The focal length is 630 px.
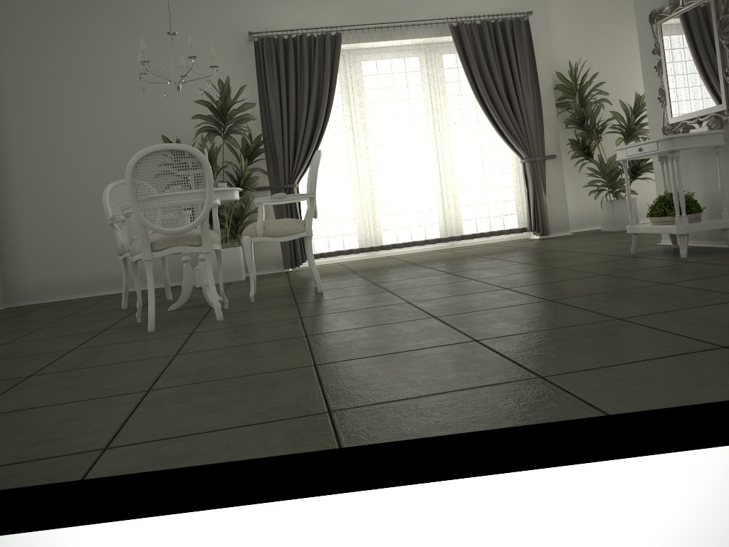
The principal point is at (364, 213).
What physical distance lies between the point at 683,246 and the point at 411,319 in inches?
86.1

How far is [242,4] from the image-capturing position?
7074mm

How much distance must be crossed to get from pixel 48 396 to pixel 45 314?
3.48 meters

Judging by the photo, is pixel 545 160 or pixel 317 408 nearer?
pixel 317 408

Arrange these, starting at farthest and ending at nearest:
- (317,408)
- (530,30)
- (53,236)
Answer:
(530,30)
(53,236)
(317,408)

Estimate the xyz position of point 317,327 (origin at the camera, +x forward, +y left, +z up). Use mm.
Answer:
(3084, 232, -559)

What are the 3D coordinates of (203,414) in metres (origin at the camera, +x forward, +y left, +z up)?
(1.84, 0.47, -0.58)

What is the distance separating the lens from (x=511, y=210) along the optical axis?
7455mm

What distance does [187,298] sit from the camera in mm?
4583

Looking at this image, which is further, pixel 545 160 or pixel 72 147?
pixel 545 160

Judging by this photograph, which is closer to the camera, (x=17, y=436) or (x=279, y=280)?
(x=17, y=436)

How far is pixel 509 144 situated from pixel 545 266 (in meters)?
2.93

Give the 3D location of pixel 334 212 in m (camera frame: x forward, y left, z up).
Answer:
(7.16, 0.34, 0.02)

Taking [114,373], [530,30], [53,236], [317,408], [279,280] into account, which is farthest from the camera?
[530,30]

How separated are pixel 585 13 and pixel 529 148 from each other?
7.03 feet

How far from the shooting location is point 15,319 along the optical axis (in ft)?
17.3

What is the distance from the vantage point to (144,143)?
689cm

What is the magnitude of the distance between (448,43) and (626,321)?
18.1 ft

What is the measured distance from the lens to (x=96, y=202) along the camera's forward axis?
6808 millimetres

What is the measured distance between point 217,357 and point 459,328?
3.37 feet

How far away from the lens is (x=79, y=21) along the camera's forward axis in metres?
6.82

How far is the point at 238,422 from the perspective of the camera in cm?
171

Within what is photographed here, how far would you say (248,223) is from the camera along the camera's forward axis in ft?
22.1
